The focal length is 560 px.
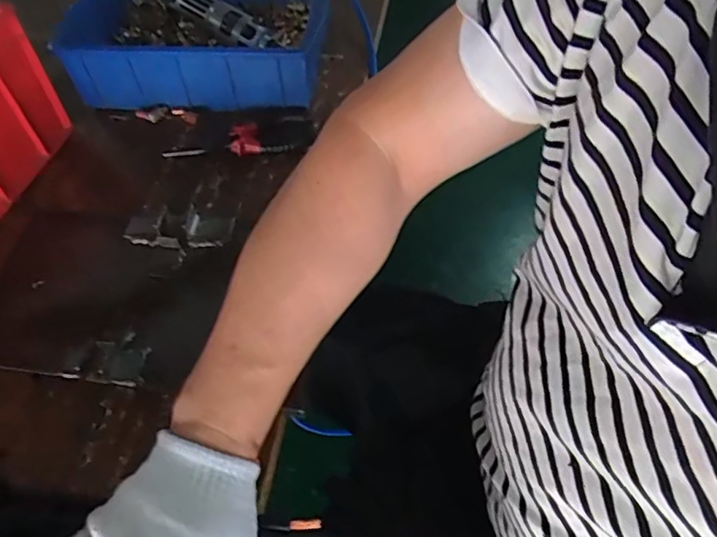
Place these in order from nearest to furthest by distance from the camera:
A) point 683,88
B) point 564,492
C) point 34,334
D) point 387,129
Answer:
point 683,88, point 564,492, point 387,129, point 34,334

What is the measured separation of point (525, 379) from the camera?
0.367m

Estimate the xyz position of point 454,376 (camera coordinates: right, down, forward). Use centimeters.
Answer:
(10.5, 12.1, 63.1)

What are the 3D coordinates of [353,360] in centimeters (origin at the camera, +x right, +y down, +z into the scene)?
(-0.7, 10.3, 62.0)

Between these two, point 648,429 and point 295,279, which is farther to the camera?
point 295,279

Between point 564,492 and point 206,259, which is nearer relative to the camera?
point 564,492

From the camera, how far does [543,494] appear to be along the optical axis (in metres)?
0.348

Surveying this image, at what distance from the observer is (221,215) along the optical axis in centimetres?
52.7

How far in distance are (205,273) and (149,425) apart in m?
0.140

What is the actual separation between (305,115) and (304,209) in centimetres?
27.7

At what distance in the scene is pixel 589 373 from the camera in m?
0.318

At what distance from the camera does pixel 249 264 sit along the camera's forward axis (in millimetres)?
376

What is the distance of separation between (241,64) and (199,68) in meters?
0.045

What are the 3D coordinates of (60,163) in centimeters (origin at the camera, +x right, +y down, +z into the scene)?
(-31.5, -11.1, 56.3)

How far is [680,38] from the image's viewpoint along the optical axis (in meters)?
0.235

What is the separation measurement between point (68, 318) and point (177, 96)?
0.940ft

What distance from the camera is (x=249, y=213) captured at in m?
0.527

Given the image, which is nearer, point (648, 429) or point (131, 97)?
point (648, 429)

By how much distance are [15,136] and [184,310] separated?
0.867 feet

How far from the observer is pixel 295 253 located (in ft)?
1.196

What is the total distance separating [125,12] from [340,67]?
270mm

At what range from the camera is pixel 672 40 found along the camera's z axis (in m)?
0.238

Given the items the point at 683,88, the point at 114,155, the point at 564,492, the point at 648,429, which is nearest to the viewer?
the point at 683,88
